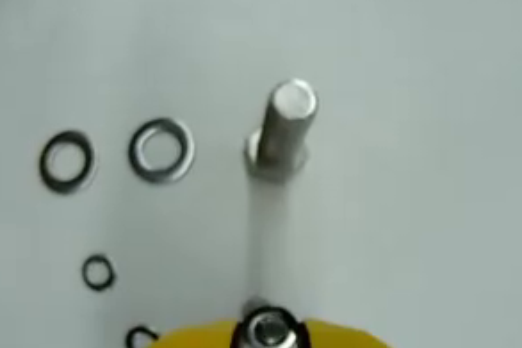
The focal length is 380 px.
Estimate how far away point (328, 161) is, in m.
0.200
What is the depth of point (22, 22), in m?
0.219
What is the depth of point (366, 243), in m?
0.187
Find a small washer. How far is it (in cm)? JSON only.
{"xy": [159, 127], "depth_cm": 20.0}
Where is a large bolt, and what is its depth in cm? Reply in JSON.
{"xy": [273, 150], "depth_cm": 16.8}
